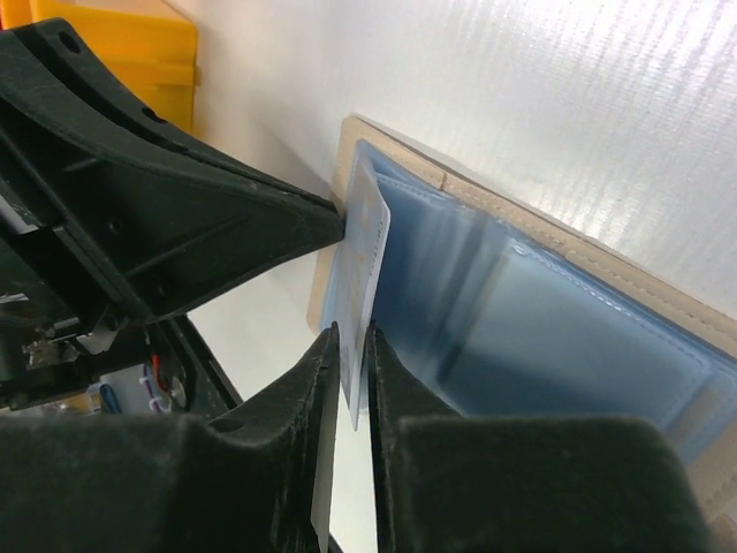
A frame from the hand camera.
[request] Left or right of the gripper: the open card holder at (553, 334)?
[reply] Right, as far as I can tell.
